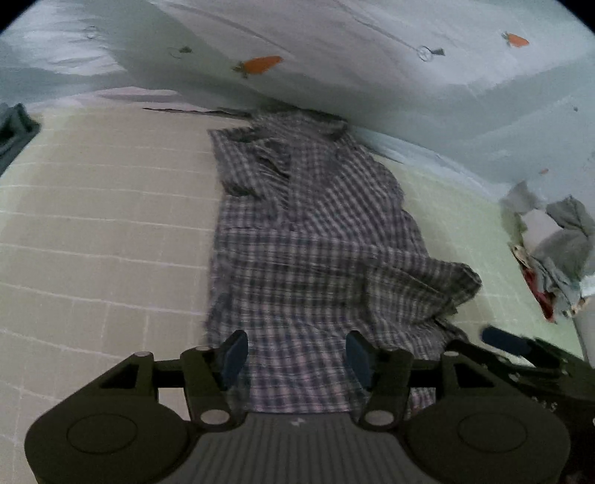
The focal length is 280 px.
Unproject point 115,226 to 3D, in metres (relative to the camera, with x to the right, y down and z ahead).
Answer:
(-0.197, -0.039, 0.241)

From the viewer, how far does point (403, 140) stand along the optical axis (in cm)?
48.7

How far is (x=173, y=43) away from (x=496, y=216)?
0.774 m

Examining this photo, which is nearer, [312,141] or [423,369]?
[423,369]

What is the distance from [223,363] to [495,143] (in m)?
0.661

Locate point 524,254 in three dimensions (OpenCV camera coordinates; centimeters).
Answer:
(50.8, -2.2, 48.8)

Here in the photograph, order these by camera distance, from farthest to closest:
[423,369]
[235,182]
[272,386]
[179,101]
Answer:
[179,101] → [235,182] → [272,386] → [423,369]

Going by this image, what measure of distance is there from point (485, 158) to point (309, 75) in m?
0.434

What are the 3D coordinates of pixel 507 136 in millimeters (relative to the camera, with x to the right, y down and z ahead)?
(451, -281, 440)

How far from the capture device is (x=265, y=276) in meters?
0.239

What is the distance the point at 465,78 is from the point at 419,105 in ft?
0.358

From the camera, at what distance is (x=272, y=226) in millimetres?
279

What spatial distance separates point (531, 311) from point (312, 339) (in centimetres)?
47.2

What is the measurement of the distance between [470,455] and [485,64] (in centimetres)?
55.9

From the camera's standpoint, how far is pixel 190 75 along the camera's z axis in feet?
1.205

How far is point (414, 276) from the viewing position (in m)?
0.260

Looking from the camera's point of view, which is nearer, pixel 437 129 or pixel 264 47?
pixel 264 47

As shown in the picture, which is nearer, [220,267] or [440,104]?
[220,267]

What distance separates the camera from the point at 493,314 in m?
0.352

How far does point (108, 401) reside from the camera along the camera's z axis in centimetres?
5.4

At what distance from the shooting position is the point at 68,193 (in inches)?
9.36

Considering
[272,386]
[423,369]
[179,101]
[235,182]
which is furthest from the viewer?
[179,101]

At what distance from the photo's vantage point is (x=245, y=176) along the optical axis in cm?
29.4
